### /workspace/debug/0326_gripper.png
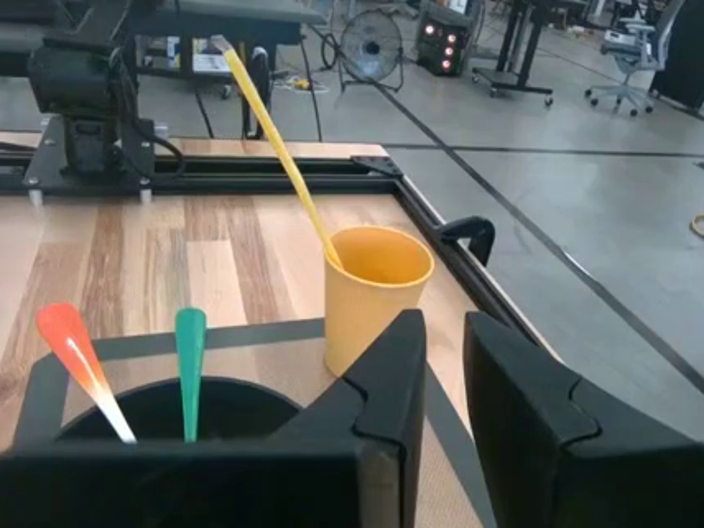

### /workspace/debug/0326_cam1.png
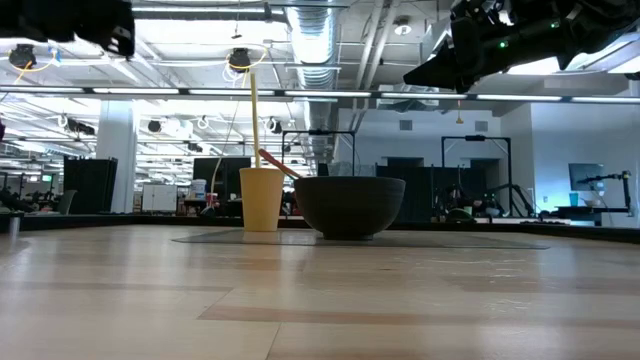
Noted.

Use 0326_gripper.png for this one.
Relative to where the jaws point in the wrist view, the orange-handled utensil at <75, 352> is 9 cm down.
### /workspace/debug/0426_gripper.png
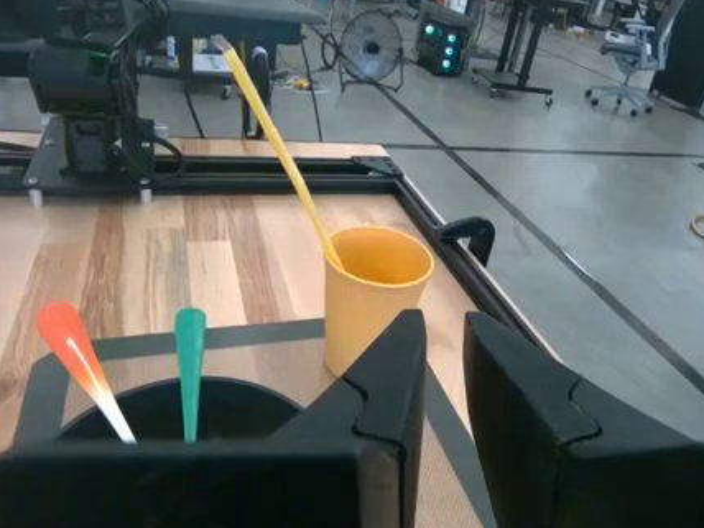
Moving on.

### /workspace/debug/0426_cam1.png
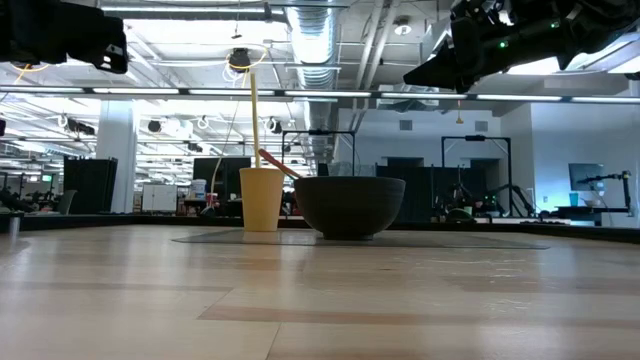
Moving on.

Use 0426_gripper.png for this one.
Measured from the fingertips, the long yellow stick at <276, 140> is 24 cm away.
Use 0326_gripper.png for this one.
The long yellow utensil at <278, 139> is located 24 cm from the end effector's fingertips.
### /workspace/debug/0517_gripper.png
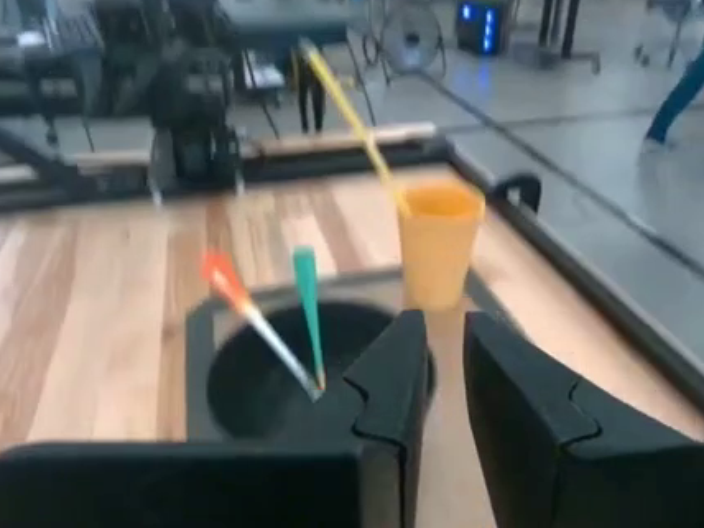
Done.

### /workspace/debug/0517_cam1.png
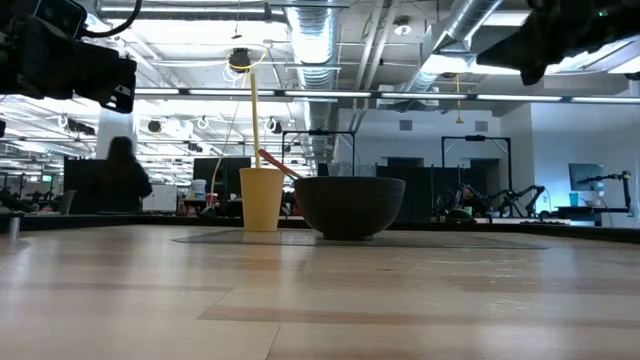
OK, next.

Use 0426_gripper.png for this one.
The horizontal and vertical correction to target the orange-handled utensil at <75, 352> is 17 cm left and 9 cm down.
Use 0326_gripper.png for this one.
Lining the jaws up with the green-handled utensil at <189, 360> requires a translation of 12 cm left and 11 cm down.
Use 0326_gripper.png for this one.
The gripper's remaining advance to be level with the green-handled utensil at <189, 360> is 16 cm.
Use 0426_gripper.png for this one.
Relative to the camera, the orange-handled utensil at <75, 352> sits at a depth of 27 cm.
